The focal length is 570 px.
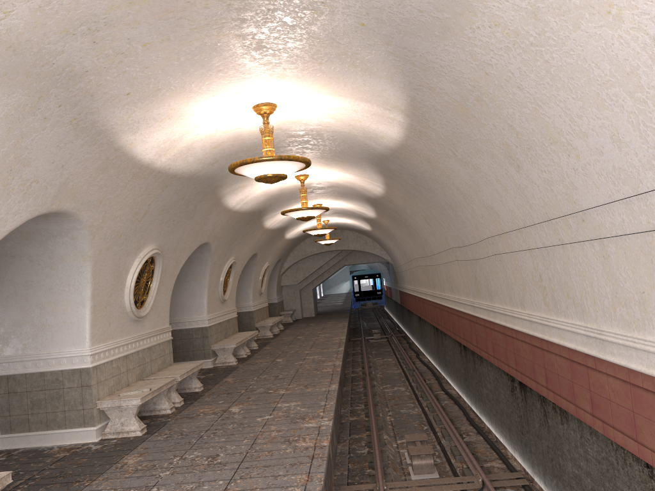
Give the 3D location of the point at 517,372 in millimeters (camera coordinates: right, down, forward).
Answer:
(2473, 1656, 7397)

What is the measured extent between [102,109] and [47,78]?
0.90 metres

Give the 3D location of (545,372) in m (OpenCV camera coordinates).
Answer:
(2.40, 1.40, 6.24)

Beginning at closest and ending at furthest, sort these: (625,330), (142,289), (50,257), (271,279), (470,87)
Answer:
(625,330) < (470,87) < (50,257) < (142,289) < (271,279)

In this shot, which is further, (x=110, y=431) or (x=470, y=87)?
(x=110, y=431)

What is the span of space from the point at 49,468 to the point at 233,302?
1013 cm

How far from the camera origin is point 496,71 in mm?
4049

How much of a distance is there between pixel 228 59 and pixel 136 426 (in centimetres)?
500

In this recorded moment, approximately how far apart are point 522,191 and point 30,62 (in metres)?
4.29

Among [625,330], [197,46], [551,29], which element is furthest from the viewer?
[197,46]

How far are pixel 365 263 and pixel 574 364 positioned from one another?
23054mm

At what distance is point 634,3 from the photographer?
8.35 feet

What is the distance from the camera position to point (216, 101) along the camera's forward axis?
6412 mm

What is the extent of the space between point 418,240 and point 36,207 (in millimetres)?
9780

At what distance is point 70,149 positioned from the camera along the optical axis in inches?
218

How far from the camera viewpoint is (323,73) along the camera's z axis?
5.77m

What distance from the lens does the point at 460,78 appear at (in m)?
4.53

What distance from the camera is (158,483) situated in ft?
18.3

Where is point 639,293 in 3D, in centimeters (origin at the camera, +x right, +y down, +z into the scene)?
(215, 33, 392)

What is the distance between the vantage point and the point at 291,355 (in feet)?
46.6

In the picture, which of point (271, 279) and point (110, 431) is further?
point (271, 279)

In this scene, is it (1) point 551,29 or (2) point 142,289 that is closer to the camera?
(1) point 551,29

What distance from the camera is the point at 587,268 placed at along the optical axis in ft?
15.3
